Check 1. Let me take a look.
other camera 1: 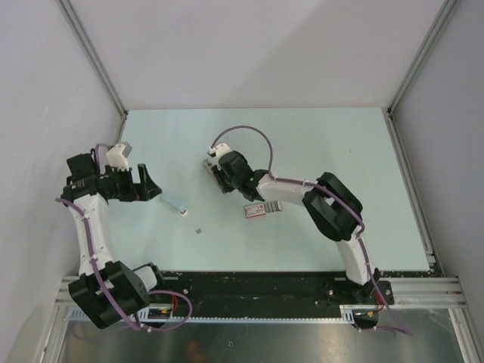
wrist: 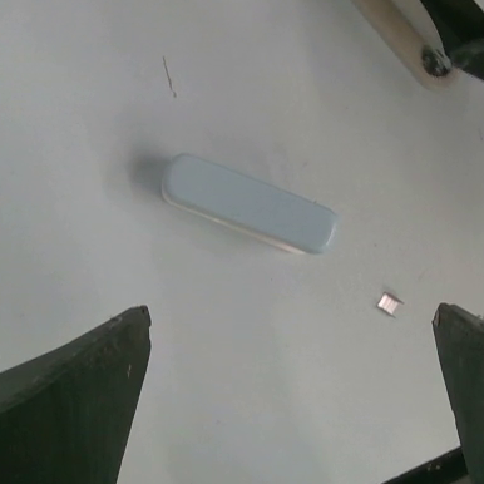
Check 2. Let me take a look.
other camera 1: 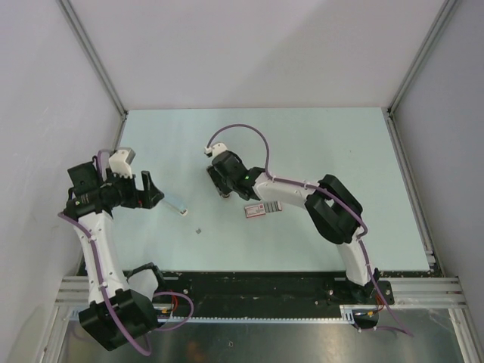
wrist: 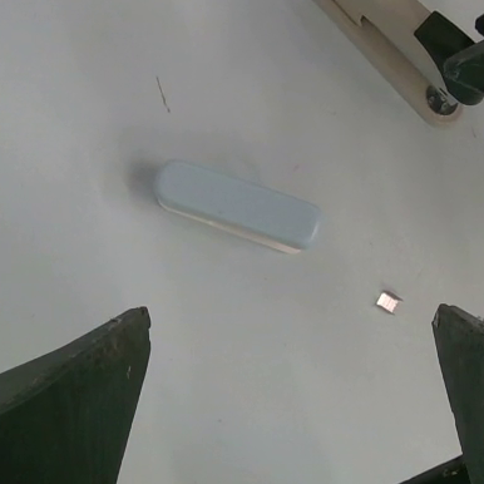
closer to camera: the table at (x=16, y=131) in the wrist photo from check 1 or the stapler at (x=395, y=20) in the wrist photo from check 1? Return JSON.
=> {"value": "table"}
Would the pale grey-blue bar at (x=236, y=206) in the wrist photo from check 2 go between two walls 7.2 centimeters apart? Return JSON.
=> {"value": true}
